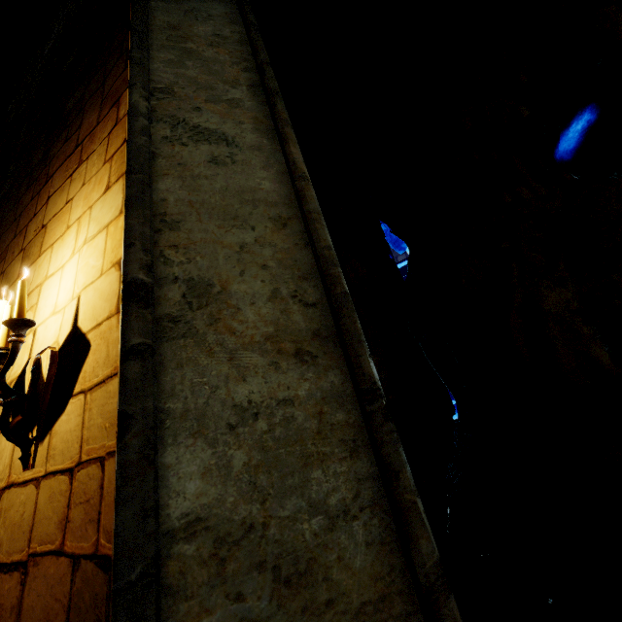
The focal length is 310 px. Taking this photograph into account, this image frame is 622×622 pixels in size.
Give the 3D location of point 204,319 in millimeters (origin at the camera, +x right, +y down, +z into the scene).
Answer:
(-362, 28, 1059)

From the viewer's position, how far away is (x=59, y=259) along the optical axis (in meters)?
2.23

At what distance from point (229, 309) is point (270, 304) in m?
0.15

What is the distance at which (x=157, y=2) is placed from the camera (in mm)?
2084

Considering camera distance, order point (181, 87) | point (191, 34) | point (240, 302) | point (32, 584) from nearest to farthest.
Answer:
point (240, 302) → point (32, 584) → point (181, 87) → point (191, 34)

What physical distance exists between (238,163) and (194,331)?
884mm

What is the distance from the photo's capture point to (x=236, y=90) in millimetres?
1763

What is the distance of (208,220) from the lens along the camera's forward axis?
1271 mm

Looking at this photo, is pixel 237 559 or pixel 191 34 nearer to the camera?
pixel 237 559

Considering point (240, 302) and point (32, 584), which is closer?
point (240, 302)

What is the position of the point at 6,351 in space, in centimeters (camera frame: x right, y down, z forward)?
(-163, 22, 166)

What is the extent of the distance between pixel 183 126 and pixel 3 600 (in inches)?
91.5

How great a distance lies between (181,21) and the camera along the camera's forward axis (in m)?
2.02

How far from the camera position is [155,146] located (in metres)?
1.42

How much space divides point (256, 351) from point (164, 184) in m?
0.85

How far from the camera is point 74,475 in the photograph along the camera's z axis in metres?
1.38

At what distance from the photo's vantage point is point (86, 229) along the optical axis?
2.08m

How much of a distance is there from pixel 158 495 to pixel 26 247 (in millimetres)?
3112

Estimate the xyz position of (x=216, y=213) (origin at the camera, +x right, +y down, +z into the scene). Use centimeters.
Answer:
(-39, -41, 130)

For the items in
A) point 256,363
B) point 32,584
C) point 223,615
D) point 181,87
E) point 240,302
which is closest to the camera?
point 223,615

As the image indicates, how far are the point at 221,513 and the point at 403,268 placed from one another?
1513 centimetres

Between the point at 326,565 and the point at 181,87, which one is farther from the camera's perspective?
the point at 181,87

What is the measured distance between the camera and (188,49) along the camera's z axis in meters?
1.88
